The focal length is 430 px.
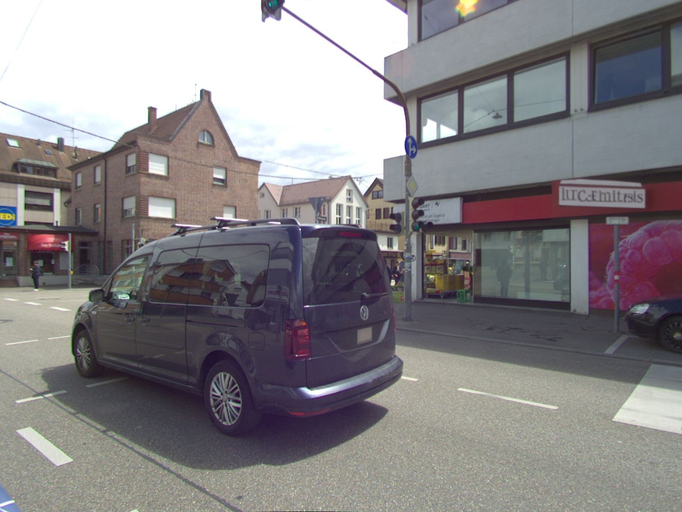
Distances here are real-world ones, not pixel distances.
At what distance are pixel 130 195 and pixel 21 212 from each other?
69.1ft

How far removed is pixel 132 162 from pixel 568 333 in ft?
94.0

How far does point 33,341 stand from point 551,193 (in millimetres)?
12933

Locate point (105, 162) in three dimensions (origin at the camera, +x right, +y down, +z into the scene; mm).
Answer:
(-17862, -6911, 31034)

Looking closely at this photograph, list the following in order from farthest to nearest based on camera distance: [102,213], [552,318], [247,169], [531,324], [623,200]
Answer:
[247,169], [102,213], [552,318], [531,324], [623,200]

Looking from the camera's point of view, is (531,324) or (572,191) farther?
(572,191)

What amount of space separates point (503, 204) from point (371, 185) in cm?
4627

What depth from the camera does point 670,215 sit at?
10.7 metres

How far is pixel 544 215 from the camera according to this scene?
12.3m

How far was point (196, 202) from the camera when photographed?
1226 inches

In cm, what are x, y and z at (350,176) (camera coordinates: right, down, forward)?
(92, -796, 4398)

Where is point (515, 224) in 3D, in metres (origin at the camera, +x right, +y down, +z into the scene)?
(5.17, -0.92, 13.07)

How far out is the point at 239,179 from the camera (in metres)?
34.5

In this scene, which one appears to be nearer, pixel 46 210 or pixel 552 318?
pixel 552 318

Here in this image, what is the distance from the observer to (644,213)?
1106 cm

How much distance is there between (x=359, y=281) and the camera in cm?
294

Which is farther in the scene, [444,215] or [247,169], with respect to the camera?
[247,169]

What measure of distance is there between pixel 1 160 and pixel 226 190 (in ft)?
88.4

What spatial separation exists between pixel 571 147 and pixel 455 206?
351cm

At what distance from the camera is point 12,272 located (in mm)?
28285

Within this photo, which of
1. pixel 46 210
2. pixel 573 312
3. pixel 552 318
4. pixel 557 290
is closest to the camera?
pixel 552 318

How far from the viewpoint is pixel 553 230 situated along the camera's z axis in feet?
47.5

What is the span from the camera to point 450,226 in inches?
570
